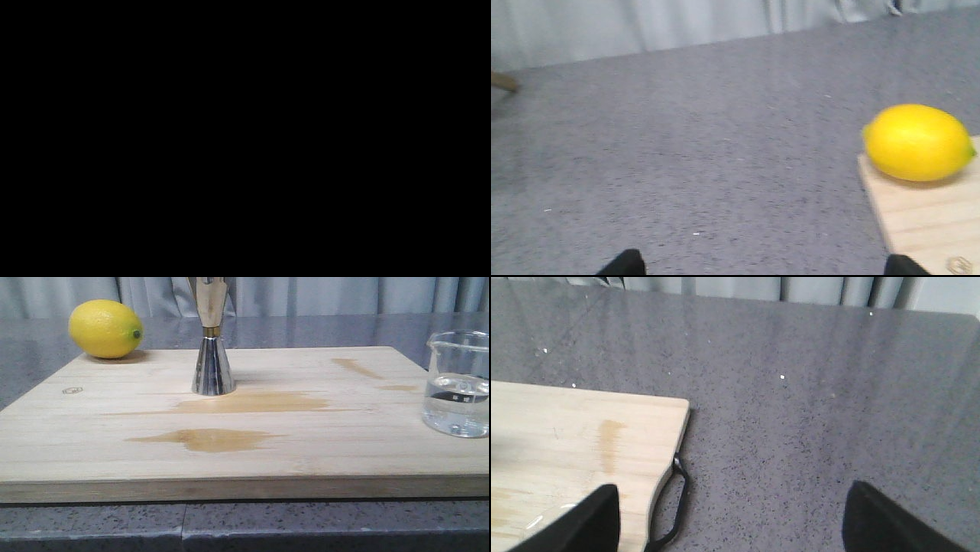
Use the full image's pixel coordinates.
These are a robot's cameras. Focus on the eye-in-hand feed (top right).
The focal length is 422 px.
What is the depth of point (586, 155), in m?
0.483
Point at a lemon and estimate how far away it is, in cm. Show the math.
Location: (917, 142)
Endpoints: (898, 105), (935, 179)
Size in the image = √((935 − 898)² + (179 − 105)²) = 83 px
Real size ≈ 7.0 cm
Depth = focal length × real size / size in the image = 422 × 7.0 / 83 = 35.6 cm
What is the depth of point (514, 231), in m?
0.408
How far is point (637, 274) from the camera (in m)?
0.103
